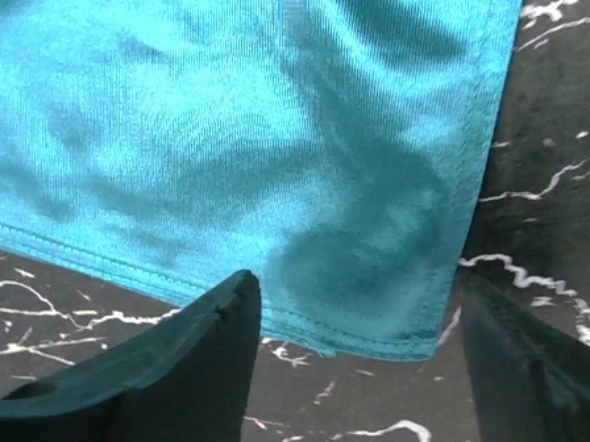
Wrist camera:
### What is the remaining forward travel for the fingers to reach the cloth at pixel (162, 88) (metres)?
0.043 metres

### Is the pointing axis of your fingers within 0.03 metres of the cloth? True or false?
false

